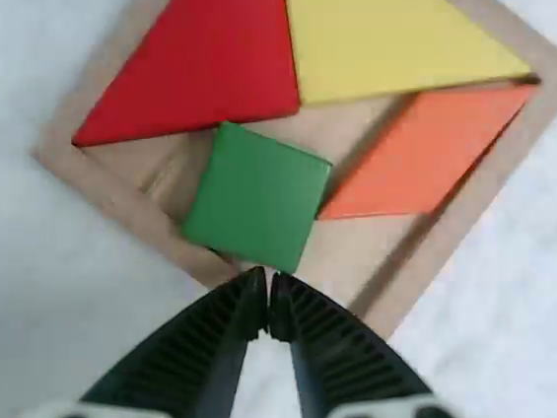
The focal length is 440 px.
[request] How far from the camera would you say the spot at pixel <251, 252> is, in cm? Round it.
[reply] 13
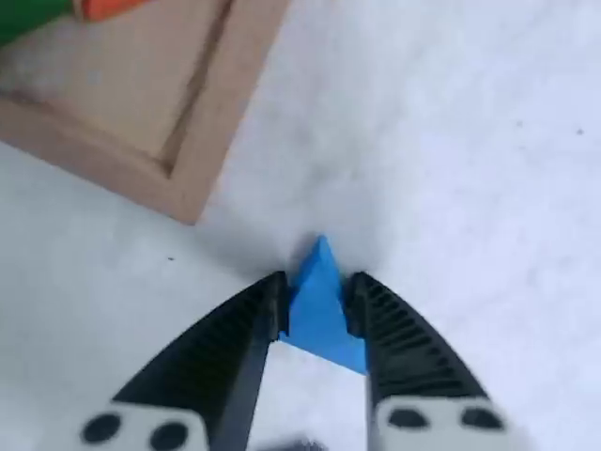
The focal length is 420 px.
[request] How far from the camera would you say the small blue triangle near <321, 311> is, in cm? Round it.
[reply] 12
